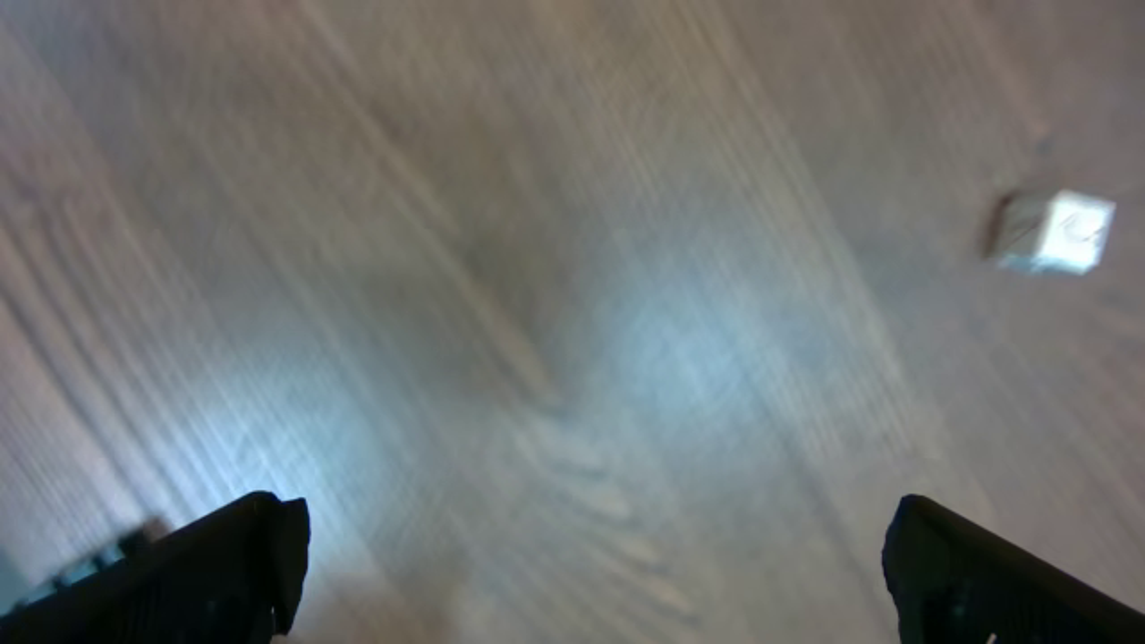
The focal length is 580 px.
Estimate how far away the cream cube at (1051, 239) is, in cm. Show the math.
Real size ≈ 3.7 cm
Endpoints: (1044, 270), (1063, 192)
Apparent size = √((1063 − 1044)² + (270 − 192)²) = 80 px
Depth = focal length × real size ÷ apparent size = 580 × 3.7 ÷ 80 = 26.8 cm
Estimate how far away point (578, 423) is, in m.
0.29
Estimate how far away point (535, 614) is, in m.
0.30
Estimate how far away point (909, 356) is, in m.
0.30
